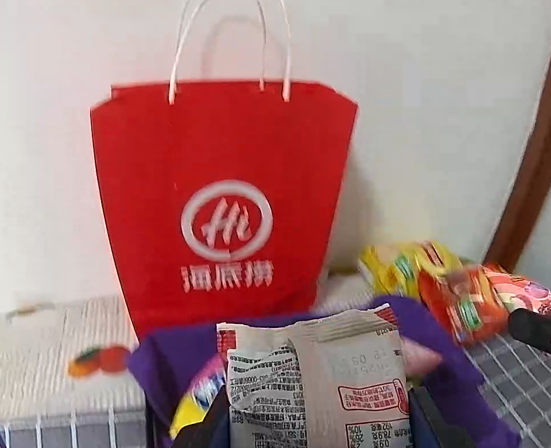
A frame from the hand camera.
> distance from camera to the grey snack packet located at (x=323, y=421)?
3.5 inches
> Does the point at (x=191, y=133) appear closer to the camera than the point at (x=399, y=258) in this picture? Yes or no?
Yes
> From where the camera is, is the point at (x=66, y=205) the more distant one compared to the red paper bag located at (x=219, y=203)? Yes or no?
Yes
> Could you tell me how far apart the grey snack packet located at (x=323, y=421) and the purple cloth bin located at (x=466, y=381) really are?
12.0 inches
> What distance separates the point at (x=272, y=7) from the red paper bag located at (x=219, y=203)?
9.2 inches
